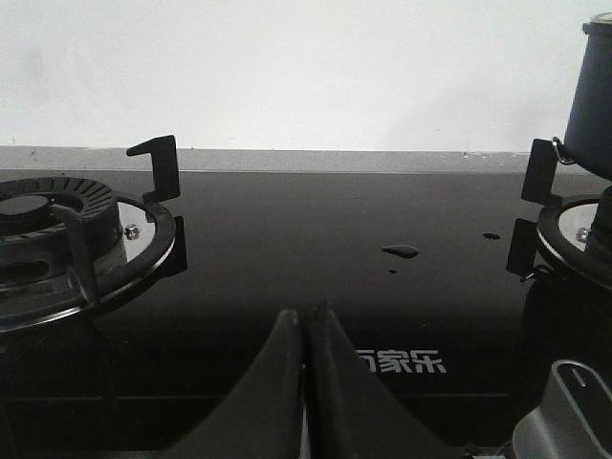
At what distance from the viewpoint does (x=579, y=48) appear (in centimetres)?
52.7

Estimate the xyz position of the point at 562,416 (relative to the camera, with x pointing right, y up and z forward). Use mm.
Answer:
(103, -84, 191)

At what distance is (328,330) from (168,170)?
304mm

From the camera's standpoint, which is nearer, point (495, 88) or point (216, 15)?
point (216, 15)

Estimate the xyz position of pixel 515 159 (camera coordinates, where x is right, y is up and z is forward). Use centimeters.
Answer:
(24.2, 5.7, 54.7)

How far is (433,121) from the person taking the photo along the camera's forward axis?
55.8 centimetres

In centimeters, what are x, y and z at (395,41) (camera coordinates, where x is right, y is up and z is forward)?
(9.8, 18.4, 52.0)

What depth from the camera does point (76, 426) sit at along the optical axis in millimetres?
193

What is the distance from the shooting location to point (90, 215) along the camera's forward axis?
0.297m

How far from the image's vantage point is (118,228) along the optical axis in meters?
0.322

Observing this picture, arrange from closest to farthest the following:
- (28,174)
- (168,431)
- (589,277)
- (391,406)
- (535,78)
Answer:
1. (391,406)
2. (168,431)
3. (589,277)
4. (28,174)
5. (535,78)

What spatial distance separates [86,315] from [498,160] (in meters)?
0.458

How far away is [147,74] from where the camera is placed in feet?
1.717

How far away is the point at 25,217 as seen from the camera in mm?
287

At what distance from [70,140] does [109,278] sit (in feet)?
1.111

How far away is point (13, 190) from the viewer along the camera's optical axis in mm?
324

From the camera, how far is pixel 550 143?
1.169 feet

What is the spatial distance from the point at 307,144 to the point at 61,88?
28.2cm

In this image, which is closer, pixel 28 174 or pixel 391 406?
pixel 391 406

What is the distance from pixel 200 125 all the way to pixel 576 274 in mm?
412

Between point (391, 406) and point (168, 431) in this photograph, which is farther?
point (168, 431)

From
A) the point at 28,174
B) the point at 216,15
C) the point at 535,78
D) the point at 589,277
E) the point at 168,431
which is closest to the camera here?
the point at 168,431

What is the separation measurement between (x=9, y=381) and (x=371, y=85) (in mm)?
444
